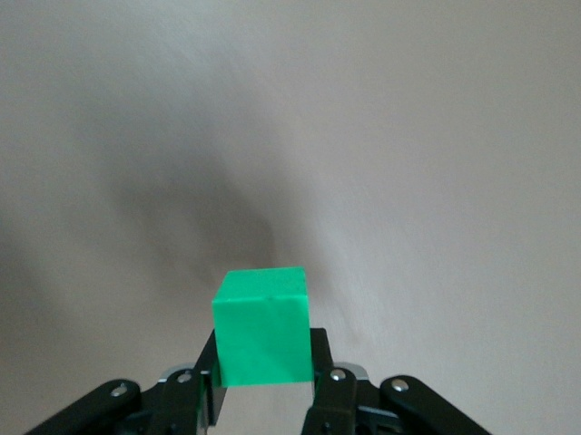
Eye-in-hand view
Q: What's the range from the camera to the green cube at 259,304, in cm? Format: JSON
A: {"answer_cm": 12.3}
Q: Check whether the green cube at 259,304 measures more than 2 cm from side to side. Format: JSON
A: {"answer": true}
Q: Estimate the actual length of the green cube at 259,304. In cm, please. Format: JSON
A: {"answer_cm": 4.8}
